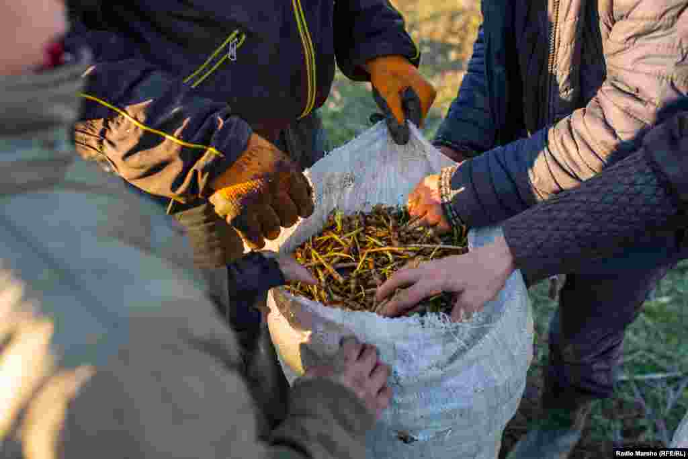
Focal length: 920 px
I'm curious how wide the orange work glove at (261, 193) is.
Answer: Something like 13.2 cm.
So how far is the open sack mouth at (371, 258) from the jacket sleeve cuff at (226, 154)?
Answer: Looks like 27.7 cm.
